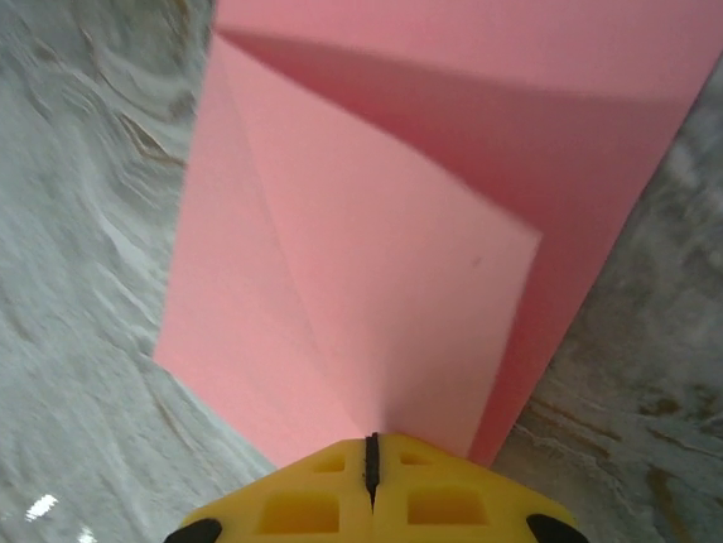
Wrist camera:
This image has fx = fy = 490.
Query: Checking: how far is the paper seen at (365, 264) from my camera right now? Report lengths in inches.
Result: 3.9 inches, roughly.
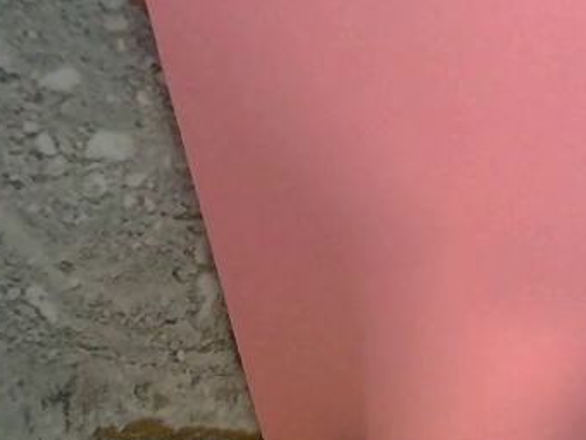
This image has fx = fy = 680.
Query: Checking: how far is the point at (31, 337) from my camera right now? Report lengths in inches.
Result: 2.8 inches, roughly.
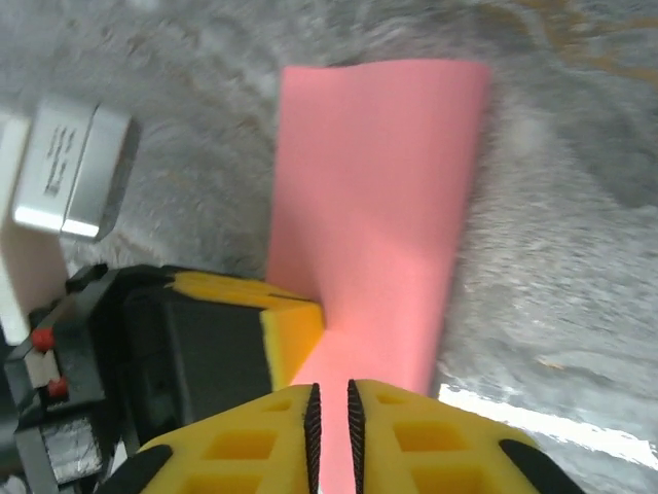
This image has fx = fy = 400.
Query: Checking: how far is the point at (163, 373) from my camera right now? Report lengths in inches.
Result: 5.5 inches, roughly.
